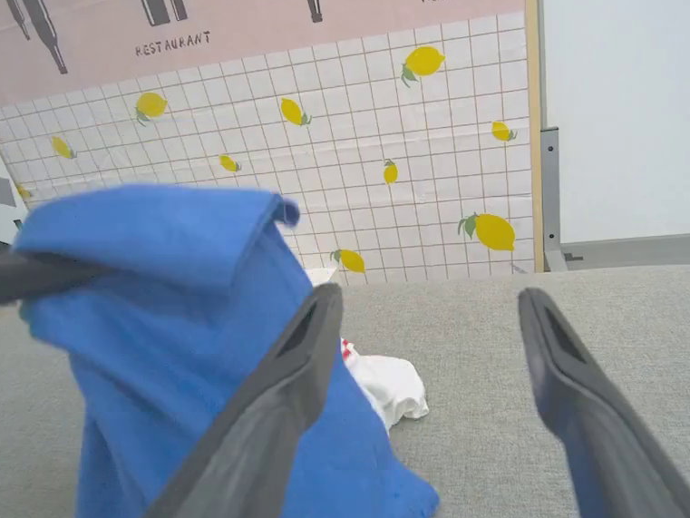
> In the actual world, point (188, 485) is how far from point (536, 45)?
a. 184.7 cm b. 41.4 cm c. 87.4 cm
c
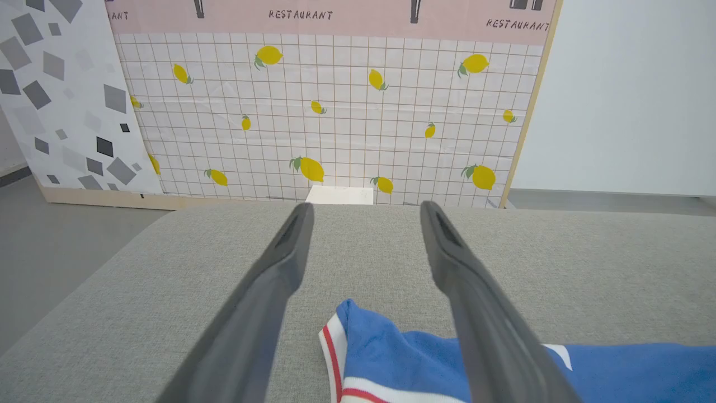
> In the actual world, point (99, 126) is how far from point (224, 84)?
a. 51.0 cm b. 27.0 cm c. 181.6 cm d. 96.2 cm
a
